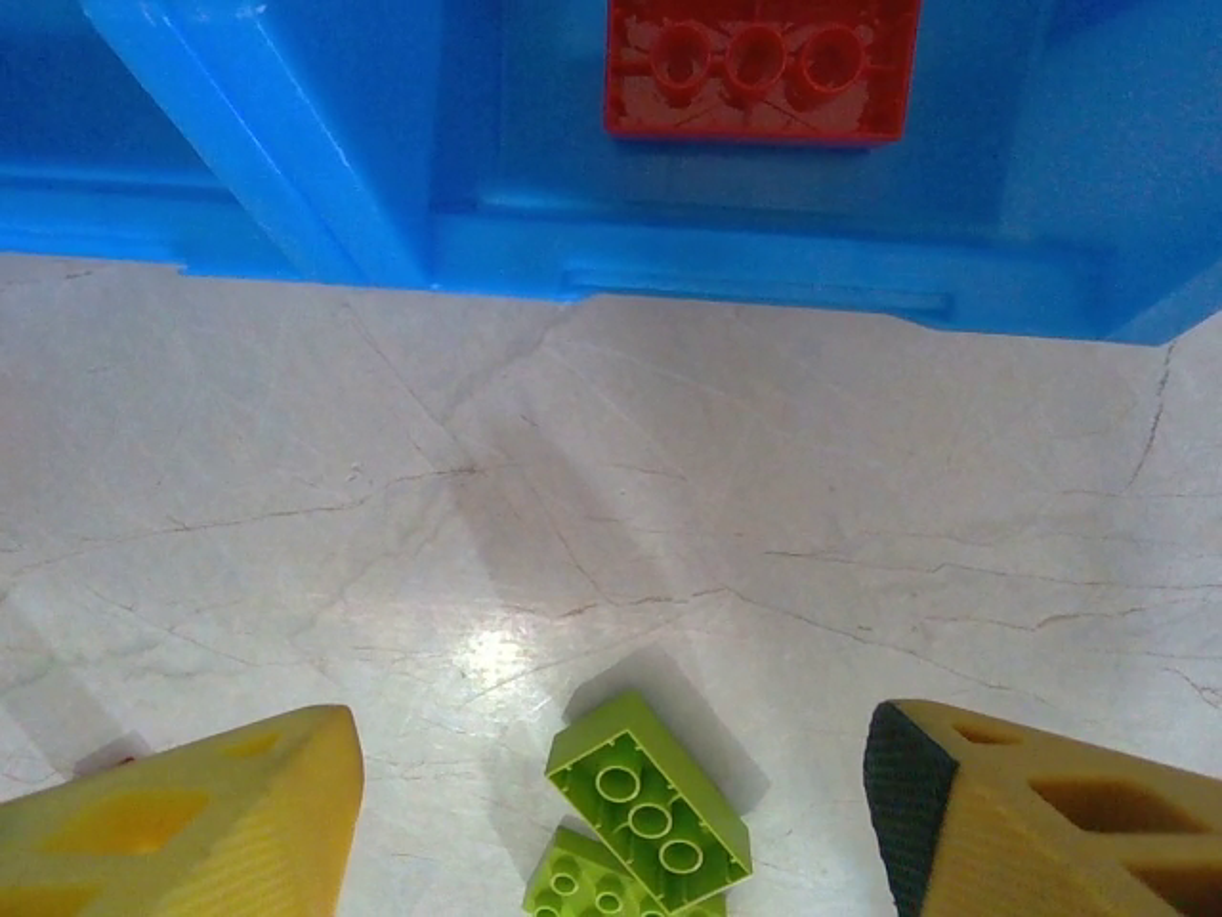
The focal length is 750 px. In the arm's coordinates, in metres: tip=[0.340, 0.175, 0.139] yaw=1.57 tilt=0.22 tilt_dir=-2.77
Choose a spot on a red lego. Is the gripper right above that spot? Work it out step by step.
Red lego: at (812, 71)
Spot straight below the gripper: (647, 472)
Offset right in the image ~ 0.037 m
Offset up in the image ~ 0.098 m
Image right, in the arm's axes = (cos(yaw), sin(yaw)) = (cos(1.57), sin(1.57)) = (0.001, 1.000)
Image up, in the arm's axes = (-sin(yaw), cos(yaw)) = (-1.000, 0.001)
Move = offset right * image right + offset up * image up = 0.037 * (0.001, 1.000) + 0.098 * (-1.000, 0.001) = (-0.098, 0.037) m
New position = tip + move = (0.340, 0.175) + (-0.098, 0.037) = (0.242, 0.212) m
Distance to move = sqrt((-0.098)**2 + 0.037**2) = 0.105 m
Lined up (within 0.02 m)? 0.105 >= 0.02, so no
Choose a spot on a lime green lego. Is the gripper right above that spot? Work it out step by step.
Lime green lego: at (617, 765)
Spot straight below the gripper: (647, 472)
Offset right in the image ~ -0.008 m
Offset up in the image ~ -0.084 m
Image right, in the arm's axes = (cos(yaw), sin(yaw)) = (cos(1.57), sin(1.57)) = (0.001, 1.000)
Image up, in the arm's axes = (-sin(yaw), cos(yaw)) = (-1.000, 0.001)
Move = offset right * image right + offset up * image up = -0.008 * (0.001, 1.000) + (-0.084) * (-1.000, 0.001) = (0.084, -0.008) m
New position = tip + move = (0.340, 0.175) + (0.084, -0.008) = (0.424, 0.167) m
Distance to move = sqrt(0.084**2 + (-0.008)**2) = 0.084 m
Lined up (within 0.02 m)? 0.084 >= 0.02, so no
